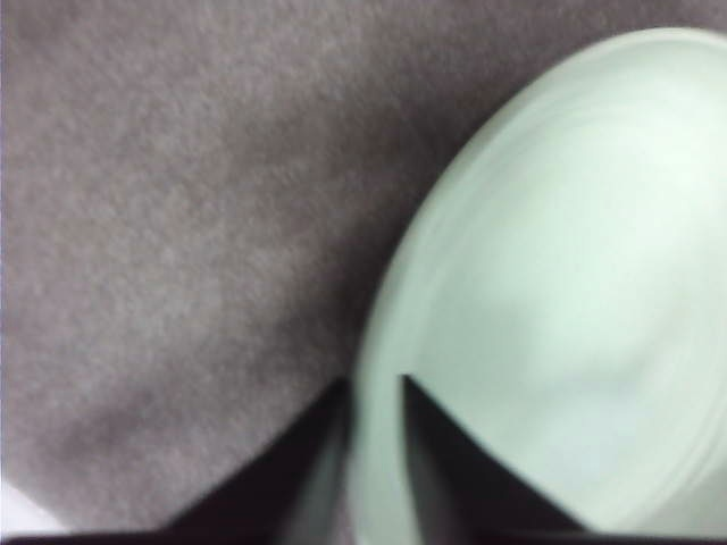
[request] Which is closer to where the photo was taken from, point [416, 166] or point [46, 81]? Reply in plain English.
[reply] Should be point [46, 81].
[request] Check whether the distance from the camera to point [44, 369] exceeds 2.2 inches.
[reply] yes
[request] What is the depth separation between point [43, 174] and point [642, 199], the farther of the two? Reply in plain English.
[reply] 1.7 inches.
